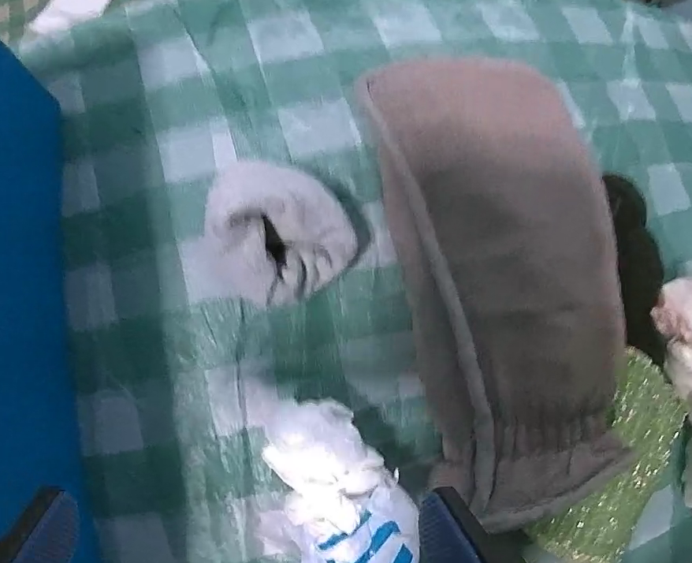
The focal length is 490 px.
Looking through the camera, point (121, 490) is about 18.8 centimetres away.
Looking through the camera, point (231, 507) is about 19.3 centimetres away.
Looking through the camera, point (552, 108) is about 20.5 centimetres away.
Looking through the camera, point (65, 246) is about 20.5 centimetres away.
